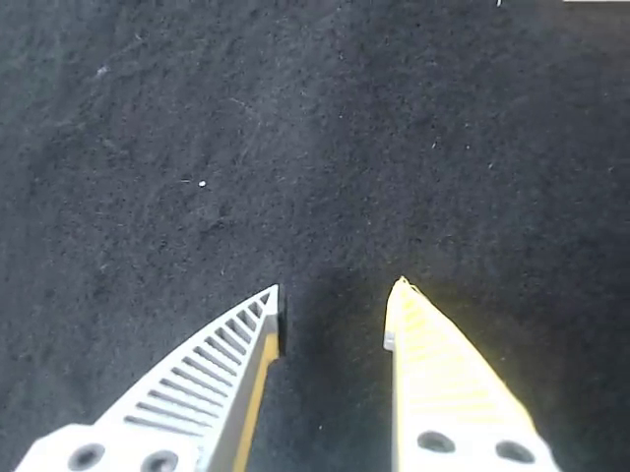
> Depth reading at pixel column 62, row 267, in metres? Number only.
0.166
> In this image, is pixel column 283, row 387 over 0.3 meters away from the camera?
No
> I need to know if pixel column 512, row 100 is closer than 0.3 meters to the camera.
Yes
> Estimate how far from the lens pixel column 520, row 359 is. (Unit: metres) Number only.
0.130
> Distance of pixel column 488, row 88 from camera < 0.3 meters?
Yes
> Give me the range from the camera to pixel column 115, row 416. (Unit: metres) Number only.
0.084
